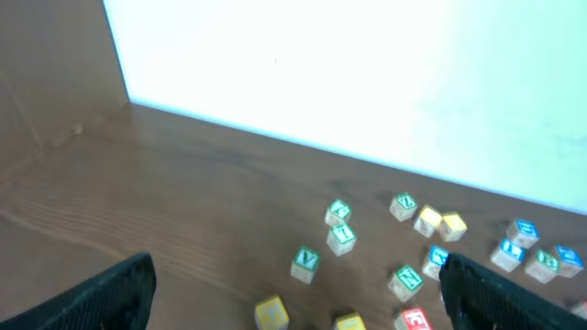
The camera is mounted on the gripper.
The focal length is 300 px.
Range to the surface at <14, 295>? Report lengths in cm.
about 34.7 cm

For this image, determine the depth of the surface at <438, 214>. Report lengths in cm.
about 53.4 cm

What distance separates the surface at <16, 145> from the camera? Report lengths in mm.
about 484 mm

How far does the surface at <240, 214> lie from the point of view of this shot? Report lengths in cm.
about 48.0 cm

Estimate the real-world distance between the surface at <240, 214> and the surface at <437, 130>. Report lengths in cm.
about 38.7 cm

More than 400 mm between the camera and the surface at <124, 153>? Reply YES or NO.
YES

